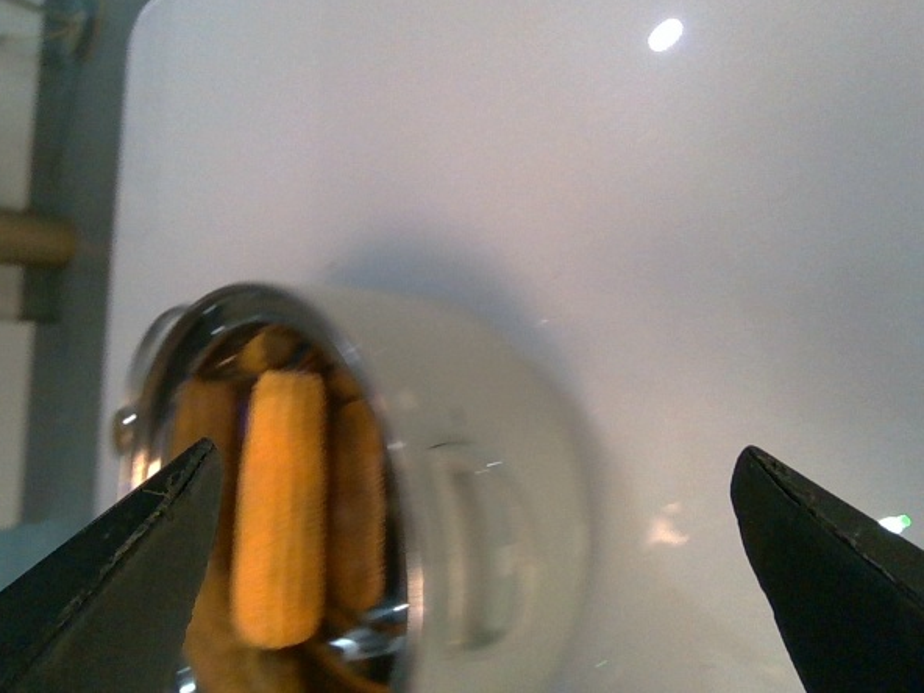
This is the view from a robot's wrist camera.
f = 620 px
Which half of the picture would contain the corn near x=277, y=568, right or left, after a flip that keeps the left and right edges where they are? left
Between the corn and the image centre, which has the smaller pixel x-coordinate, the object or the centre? the object
